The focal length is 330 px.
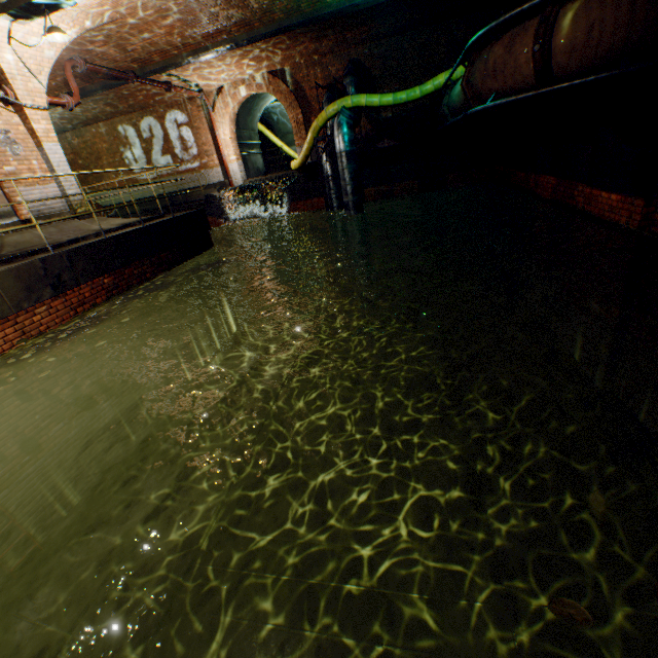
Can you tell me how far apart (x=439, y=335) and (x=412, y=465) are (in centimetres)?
521

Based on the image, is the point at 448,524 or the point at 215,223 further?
the point at 215,223

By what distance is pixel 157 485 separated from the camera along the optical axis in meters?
6.96

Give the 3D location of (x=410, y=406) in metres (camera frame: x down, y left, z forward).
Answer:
(1.99, -2.09, 8.43)

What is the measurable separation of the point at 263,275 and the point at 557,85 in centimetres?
1386

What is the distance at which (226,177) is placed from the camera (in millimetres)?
16891

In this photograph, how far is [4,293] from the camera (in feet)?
17.5

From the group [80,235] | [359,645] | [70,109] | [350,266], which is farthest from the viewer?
[350,266]

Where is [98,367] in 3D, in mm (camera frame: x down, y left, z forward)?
(803, 4807, 6852)

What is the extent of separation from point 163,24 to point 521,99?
32.1 ft

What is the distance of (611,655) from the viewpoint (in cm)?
376

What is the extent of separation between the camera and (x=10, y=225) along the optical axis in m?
7.36

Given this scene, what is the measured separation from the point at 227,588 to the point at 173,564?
113cm

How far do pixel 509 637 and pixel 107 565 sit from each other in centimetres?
626

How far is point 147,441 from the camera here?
7695 millimetres

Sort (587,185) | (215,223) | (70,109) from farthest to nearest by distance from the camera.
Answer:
1. (215,223)
2. (70,109)
3. (587,185)

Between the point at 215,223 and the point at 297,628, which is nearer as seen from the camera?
the point at 297,628

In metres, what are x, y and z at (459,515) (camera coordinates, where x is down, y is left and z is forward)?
(3.23, -2.25, 5.70)

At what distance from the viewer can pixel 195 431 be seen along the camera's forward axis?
829 cm

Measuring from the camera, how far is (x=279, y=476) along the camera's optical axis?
7.27m

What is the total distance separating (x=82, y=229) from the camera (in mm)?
8336

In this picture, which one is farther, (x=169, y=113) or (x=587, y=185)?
(x=169, y=113)

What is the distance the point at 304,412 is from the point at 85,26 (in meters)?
11.0
